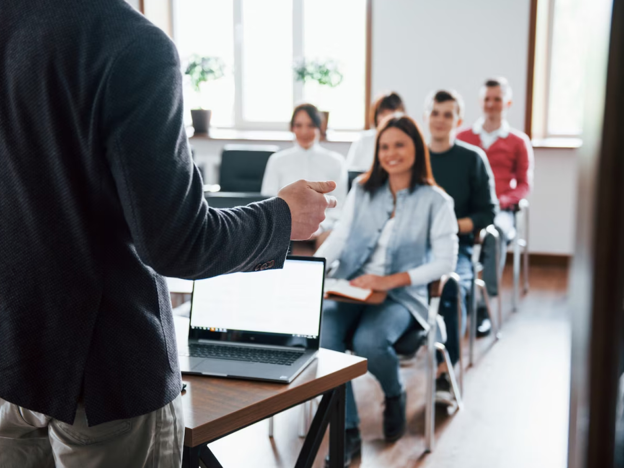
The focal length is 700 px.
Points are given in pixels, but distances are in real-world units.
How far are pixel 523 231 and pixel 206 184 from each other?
8.90 ft

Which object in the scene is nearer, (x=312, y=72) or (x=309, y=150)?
(x=309, y=150)

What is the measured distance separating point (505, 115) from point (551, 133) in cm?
61

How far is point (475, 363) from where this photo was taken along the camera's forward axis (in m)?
3.77

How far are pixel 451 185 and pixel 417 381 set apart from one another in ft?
3.62

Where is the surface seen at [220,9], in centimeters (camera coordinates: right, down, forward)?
(-92, -227, 706)

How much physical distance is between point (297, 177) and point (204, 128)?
2.37m

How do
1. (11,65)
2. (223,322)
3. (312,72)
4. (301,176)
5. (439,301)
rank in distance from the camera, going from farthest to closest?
(312,72), (301,176), (439,301), (223,322), (11,65)

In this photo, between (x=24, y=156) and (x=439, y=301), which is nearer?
(x=24, y=156)

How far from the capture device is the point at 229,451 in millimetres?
2717

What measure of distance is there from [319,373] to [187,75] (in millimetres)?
5757

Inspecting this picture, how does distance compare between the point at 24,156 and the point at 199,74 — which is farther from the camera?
the point at 199,74

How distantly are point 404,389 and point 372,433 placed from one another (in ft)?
0.74

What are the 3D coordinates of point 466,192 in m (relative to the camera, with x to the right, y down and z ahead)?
(0.85, -0.23, 3.84)

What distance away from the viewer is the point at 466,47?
614cm

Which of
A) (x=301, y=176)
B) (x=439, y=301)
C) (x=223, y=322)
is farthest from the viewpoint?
(x=301, y=176)

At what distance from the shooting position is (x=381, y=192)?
306 centimetres

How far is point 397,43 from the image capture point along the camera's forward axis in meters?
6.37

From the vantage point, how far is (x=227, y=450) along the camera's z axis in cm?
272

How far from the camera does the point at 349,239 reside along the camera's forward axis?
3.03 m

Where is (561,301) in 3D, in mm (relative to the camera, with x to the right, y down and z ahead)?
(1774, 482, 4964)

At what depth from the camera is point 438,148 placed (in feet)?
13.1

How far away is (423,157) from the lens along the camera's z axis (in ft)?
9.87
